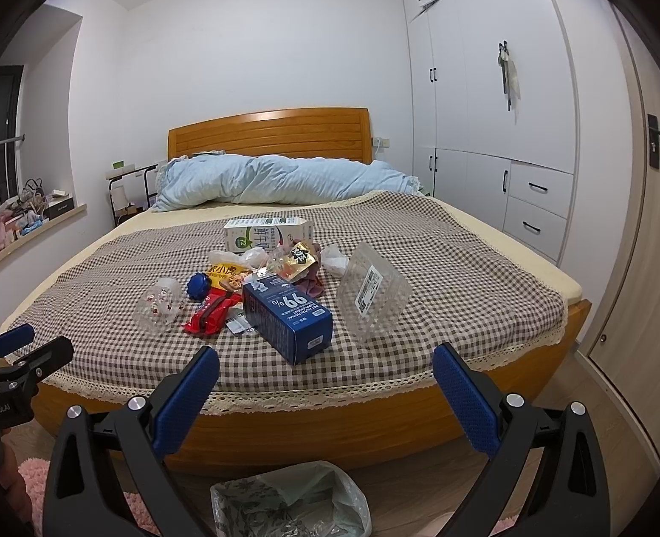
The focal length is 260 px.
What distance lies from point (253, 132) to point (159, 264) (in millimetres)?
1785

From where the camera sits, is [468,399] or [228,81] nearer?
[468,399]

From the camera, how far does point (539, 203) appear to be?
97.9 centimetres

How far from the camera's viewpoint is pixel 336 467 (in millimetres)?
411

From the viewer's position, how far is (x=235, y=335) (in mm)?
371

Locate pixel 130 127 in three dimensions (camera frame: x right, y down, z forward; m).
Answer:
(-1.920, -1.372, 1.709)

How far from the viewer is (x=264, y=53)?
5.653 feet

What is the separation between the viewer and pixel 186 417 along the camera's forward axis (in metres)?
0.087

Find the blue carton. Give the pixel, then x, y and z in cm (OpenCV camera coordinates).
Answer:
(288, 315), at (-5.3, 6.0, 32.9)

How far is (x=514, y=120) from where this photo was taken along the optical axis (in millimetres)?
982

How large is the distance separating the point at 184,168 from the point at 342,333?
1.578 m

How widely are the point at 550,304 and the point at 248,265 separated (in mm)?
628

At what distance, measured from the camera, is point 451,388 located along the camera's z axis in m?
0.106

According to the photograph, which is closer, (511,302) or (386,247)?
(511,302)

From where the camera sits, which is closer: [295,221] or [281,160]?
[295,221]

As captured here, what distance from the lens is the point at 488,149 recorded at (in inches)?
50.06

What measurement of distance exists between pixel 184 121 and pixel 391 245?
228.5cm

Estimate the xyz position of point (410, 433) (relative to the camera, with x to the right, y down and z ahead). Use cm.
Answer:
(16.8, 33.7, 44.5)
